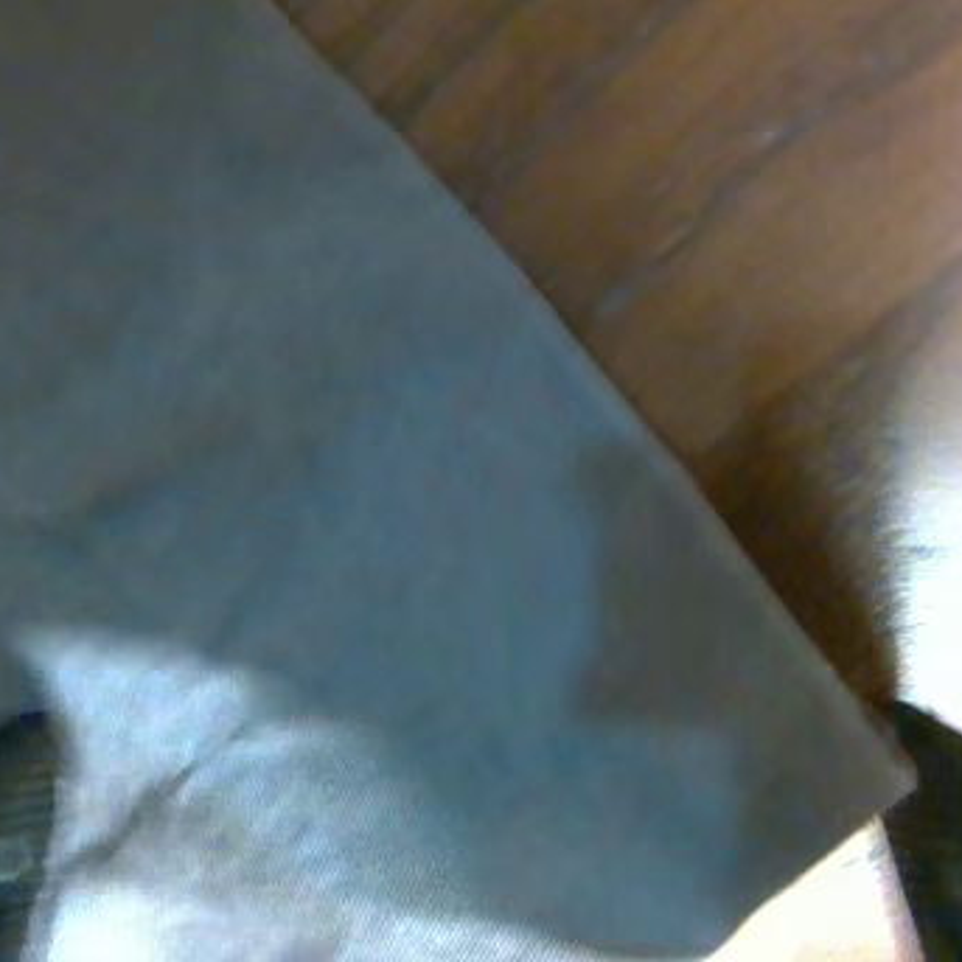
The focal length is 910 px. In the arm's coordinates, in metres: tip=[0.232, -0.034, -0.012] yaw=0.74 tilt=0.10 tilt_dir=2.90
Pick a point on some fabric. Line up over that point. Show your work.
Fabric: pixel (105, 424)
Going straight down, the gripper lands at: (459, 779)
Offset right in the image ≈ -0.033 m
Offset up in the image ≈ 0.040 m
Image right, in the arm's axes = (cos(yaw), sin(yaw)) = (cos(0.74), sin(0.74)) = (0.738, 0.674)
Image up, in the arm's axes = (-sin(yaw), cos(yaw)) = (-0.674, 0.738)
Move = offset right · image right + offset up · image up = -0.033 · (0.738, 0.674) + 0.040 · (-0.674, 0.738) = (-0.051, 0.007) m
Goal = tip + move = (0.232, -0.034) + (-0.051, 0.007) = (0.181, -0.027) m
Length of the move = √((-0.051)² + 0.007²) = 0.051 m
Lined up before the move (within 0.02 m)? 0.051 ≥ 0.02, so no
